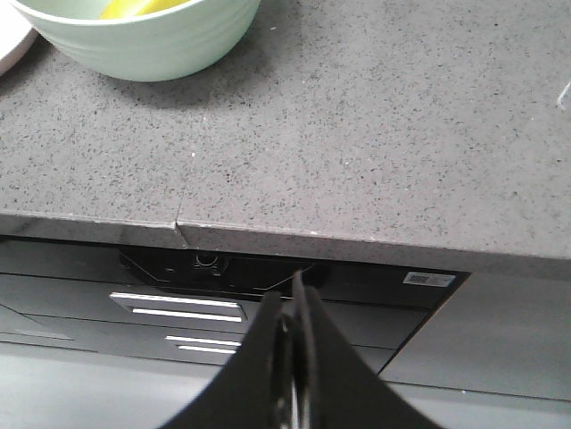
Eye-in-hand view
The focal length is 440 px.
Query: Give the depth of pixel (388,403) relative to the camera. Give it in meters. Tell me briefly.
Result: From the viewpoint of this photo, pixel (388,403) is 0.066 m away.
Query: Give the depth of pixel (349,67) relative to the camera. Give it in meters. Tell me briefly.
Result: From the viewpoint of this photo, pixel (349,67) is 0.361 m away.
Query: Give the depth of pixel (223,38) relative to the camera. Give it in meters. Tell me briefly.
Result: From the viewpoint of this photo, pixel (223,38) is 0.306 m away.
